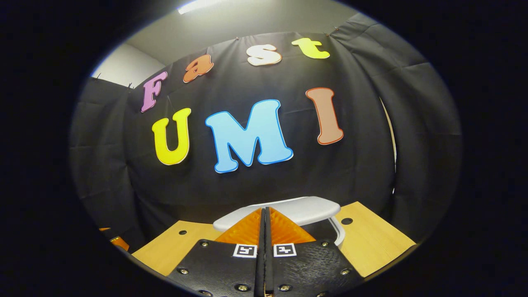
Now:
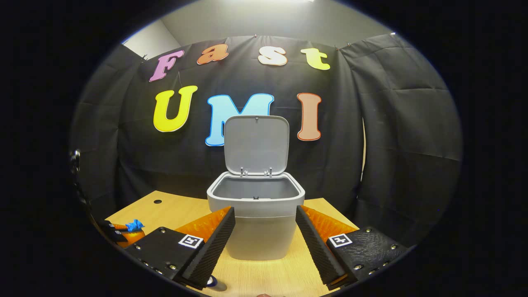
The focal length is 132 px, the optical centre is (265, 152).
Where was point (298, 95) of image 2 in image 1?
[307, 93]
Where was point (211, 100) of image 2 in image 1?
[209, 121]
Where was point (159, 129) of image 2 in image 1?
[164, 163]
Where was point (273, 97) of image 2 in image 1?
[279, 102]
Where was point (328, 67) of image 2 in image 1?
[327, 54]
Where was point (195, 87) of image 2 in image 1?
[188, 110]
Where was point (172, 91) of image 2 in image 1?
[166, 119]
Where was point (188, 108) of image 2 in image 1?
[187, 135]
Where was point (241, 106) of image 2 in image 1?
[245, 120]
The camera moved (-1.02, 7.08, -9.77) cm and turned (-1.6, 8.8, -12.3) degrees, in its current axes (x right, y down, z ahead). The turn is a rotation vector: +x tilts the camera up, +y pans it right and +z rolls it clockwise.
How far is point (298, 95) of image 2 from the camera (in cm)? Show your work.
In image 1: (307, 93)
Lens distortion: too large to triangulate
Estimated depth ~ 65.4 cm
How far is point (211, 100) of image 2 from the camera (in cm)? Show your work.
In image 1: (209, 121)
Lens distortion: too large to triangulate
Estimated depth ~ 59.9 cm
